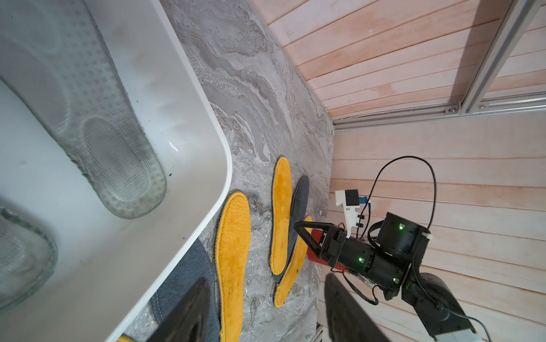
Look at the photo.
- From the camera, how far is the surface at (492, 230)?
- 50.9 centimeters
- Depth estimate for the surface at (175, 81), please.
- 17.4 centimeters
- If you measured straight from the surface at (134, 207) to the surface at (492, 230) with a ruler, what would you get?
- 80.8 centimeters
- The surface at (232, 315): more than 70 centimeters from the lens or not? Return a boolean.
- false
